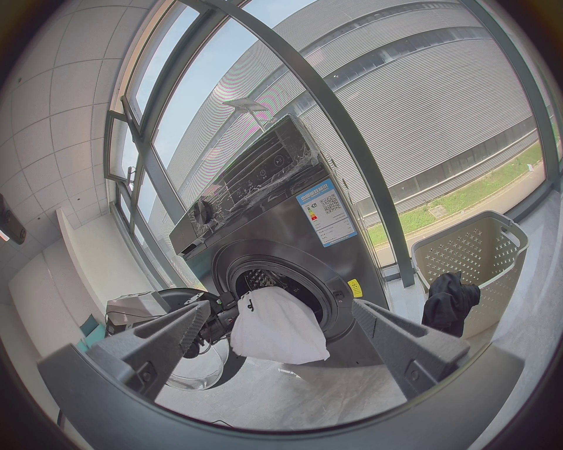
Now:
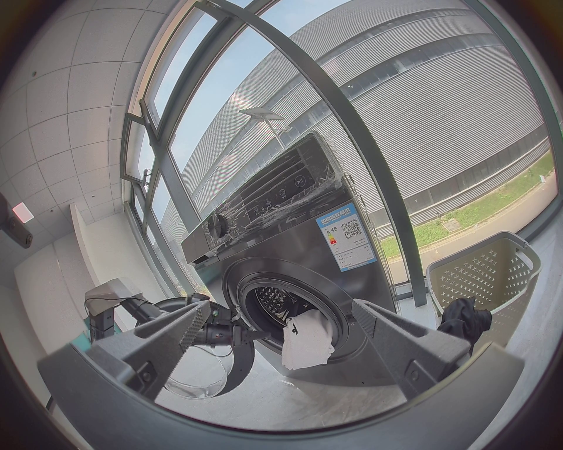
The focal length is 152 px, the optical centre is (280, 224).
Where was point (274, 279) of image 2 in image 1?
[261, 261]
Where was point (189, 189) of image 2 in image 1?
[175, 185]
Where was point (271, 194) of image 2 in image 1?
[252, 175]
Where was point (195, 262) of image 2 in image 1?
[184, 252]
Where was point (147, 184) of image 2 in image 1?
[132, 182]
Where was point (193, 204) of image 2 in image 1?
[180, 201]
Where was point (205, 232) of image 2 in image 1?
[191, 220]
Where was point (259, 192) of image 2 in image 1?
[241, 175]
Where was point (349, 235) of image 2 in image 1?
[329, 210]
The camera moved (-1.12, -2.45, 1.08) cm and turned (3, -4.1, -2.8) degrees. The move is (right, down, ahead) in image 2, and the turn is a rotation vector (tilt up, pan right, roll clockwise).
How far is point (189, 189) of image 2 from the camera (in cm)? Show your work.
Same point in image 1: (175, 185)
Lens distortion: too large to triangulate
Depth by eye ≈ 140.9 cm
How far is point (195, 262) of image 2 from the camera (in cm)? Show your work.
Same point in image 1: (184, 252)
Lens distortion: too large to triangulate
Depth by eye ≈ 49.2 cm
